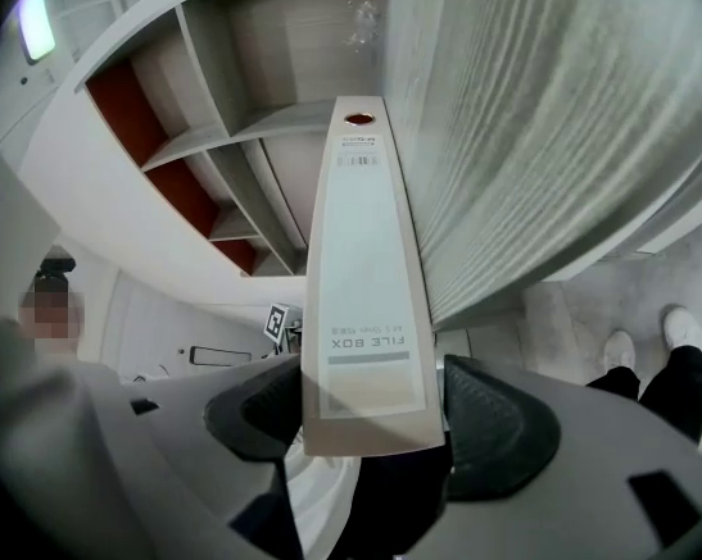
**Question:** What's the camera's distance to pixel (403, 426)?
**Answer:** 0.065 meters

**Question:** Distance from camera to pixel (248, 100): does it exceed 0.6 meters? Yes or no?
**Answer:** No

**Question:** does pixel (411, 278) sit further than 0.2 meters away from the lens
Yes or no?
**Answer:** No

